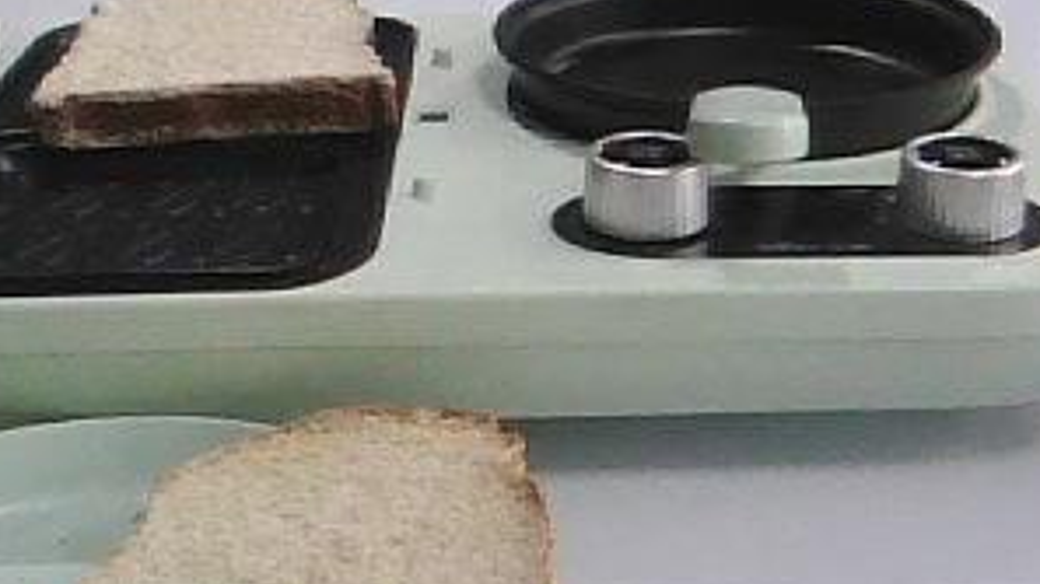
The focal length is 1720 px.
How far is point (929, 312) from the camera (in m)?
0.43
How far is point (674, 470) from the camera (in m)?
0.47
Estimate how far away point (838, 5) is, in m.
0.63
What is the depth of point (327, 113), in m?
0.53
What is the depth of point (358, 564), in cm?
36.4
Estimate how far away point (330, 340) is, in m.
0.43
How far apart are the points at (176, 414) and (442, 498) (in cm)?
8.9
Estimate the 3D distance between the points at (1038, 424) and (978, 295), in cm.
7.7
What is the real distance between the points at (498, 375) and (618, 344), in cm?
3.1
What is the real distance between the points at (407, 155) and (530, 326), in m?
0.11
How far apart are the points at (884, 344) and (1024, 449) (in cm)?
7.0
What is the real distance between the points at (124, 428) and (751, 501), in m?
0.16
